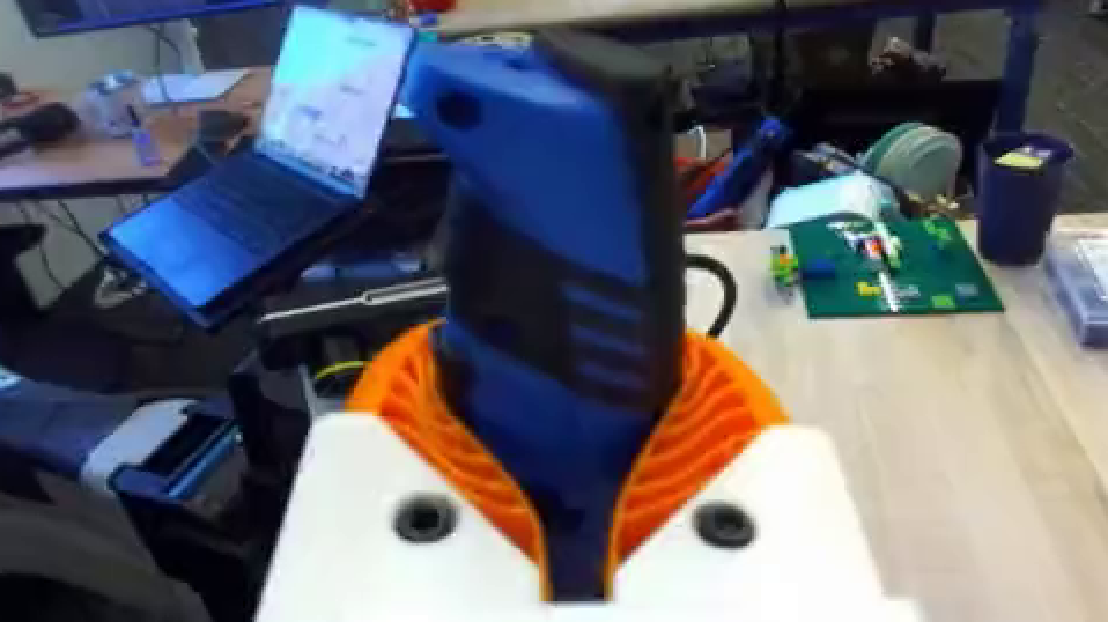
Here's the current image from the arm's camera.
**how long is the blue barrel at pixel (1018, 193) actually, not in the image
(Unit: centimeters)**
Approximately 12 centimeters

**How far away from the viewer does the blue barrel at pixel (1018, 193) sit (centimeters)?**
Approximately 73 centimeters

